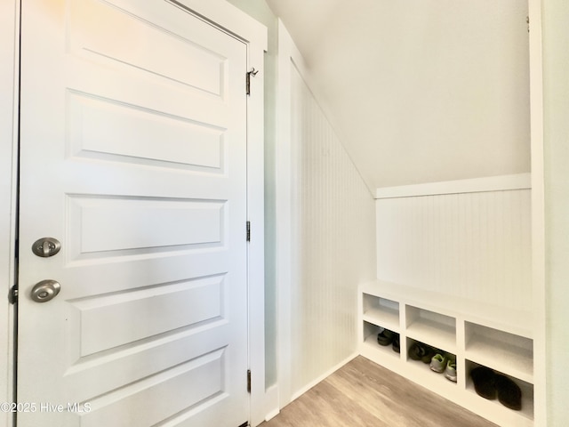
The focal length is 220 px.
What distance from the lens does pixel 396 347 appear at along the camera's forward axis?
170 cm

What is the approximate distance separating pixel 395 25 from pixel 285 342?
1816 millimetres

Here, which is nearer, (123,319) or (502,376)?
(123,319)

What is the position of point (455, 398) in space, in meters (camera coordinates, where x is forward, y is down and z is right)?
(1.34, 1.12, 1.04)

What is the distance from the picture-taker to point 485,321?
1285 millimetres

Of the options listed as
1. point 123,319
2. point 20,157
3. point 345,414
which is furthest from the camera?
point 345,414

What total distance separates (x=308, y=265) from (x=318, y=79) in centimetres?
127

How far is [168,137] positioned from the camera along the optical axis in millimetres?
941

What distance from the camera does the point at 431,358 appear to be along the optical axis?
5.10 feet

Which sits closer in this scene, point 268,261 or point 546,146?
point 546,146

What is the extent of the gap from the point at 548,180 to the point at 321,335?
141cm

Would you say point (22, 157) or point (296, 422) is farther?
point (296, 422)

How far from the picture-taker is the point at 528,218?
1.37 metres

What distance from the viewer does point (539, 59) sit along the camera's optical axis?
779mm

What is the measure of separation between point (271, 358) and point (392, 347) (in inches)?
41.3

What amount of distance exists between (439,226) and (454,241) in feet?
0.48

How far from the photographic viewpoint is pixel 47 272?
0.71 meters

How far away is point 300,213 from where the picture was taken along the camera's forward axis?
4.67 feet

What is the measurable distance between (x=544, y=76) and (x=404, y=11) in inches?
26.1

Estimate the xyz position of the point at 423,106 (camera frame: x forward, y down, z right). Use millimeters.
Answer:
(1333, -646, 839)

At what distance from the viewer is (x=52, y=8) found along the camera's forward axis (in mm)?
718

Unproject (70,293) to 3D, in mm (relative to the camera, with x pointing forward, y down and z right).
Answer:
(742, 267, -718)

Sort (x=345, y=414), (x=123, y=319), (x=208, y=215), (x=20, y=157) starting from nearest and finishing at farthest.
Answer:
1. (x=20, y=157)
2. (x=123, y=319)
3. (x=208, y=215)
4. (x=345, y=414)
